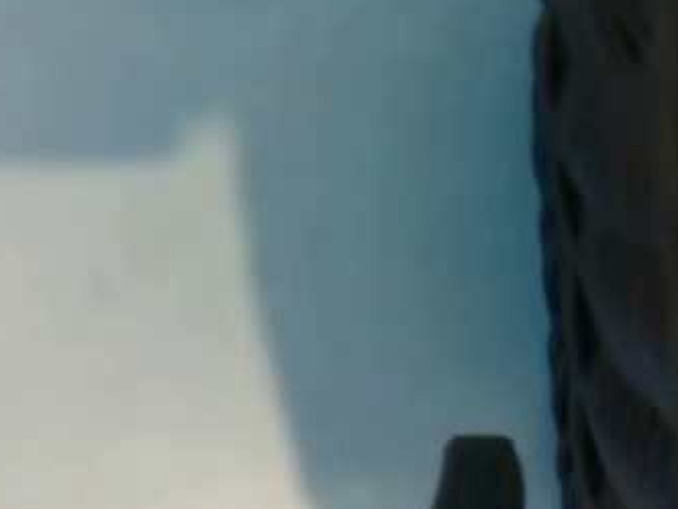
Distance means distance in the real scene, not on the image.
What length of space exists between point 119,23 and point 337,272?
0.05 meters

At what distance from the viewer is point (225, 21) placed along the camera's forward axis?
15.6cm

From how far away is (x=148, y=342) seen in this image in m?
0.17

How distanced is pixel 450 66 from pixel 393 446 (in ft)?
0.22

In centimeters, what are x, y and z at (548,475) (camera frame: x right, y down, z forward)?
(3.9, 4.1, 20.2)

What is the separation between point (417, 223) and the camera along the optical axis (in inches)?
6.96

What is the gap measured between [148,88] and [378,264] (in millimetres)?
48

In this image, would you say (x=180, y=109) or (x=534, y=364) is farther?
(x=534, y=364)

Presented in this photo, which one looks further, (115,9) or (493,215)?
(493,215)

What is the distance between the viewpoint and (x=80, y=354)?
0.17 m

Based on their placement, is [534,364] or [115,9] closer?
[115,9]

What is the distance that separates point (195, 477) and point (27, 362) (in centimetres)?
3.4

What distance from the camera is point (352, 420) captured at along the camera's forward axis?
0.600ft

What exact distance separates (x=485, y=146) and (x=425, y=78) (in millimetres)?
16

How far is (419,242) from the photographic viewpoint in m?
0.18

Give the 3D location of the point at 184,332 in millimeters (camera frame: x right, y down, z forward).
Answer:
(-24, 12, 169)

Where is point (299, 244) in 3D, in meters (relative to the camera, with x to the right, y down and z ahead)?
(-0.006, -0.002, 0.170)

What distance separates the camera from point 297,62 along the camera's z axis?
162mm

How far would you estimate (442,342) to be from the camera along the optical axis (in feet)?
0.60

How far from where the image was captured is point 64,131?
15.4cm
